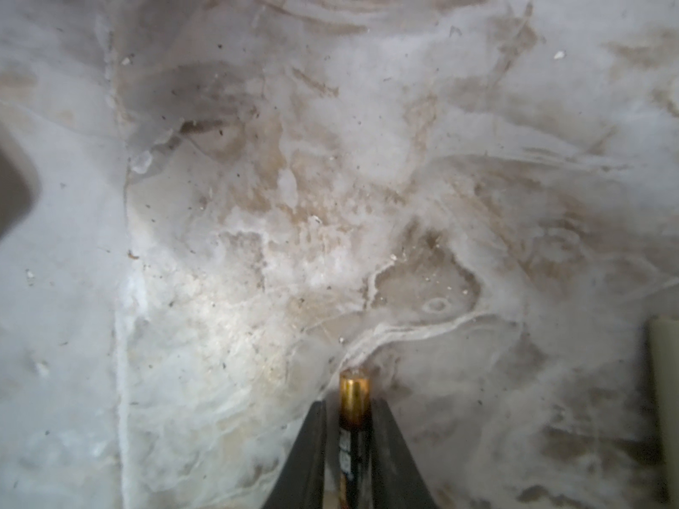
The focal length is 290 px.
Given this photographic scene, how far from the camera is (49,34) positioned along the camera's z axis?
10.9 cm

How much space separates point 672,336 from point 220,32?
0.599 feet

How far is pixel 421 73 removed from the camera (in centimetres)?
10.0

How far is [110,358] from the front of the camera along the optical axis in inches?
4.12

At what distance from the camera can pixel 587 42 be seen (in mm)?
96

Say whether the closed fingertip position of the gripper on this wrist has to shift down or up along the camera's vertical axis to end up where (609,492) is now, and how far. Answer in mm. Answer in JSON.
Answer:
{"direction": "down", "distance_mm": 24}

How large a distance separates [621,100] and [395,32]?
0.081 meters

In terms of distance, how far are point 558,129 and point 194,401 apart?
155mm

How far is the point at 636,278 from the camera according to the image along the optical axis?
9.3cm

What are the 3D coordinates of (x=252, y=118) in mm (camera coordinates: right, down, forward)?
(-31, -46, 103)

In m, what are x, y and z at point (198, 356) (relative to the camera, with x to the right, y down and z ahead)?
(-0.049, 0.033, 0.103)

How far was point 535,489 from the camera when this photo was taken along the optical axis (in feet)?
0.309

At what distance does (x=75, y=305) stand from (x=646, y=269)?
0.199 m

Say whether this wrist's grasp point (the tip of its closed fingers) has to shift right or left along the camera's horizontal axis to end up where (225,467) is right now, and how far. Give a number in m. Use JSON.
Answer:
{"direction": "left", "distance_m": 0.041}

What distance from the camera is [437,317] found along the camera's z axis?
0.097 metres

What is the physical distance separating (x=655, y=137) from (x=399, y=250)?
0.095m

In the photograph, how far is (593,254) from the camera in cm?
9.5

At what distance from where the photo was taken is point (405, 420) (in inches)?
3.84

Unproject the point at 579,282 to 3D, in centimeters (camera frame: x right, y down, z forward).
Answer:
(8.1, 0.9, 9.5)

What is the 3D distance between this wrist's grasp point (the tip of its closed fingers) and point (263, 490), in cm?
3.9

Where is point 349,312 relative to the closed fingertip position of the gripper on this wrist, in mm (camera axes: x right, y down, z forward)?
(1, -31, 5)

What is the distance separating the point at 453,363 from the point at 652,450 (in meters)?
0.070
